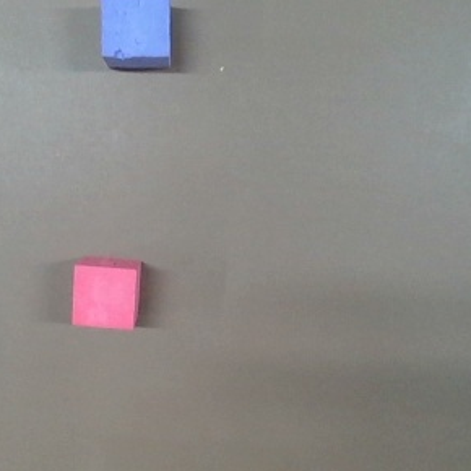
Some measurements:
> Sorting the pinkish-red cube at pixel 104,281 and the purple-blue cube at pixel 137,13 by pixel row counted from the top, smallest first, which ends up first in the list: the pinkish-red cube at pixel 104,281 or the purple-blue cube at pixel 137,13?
the purple-blue cube
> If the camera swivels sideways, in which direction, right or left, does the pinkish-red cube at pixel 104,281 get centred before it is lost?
left
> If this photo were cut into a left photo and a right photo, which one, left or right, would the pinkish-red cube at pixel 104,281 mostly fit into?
left
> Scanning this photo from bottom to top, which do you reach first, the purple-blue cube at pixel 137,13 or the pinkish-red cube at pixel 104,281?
the pinkish-red cube
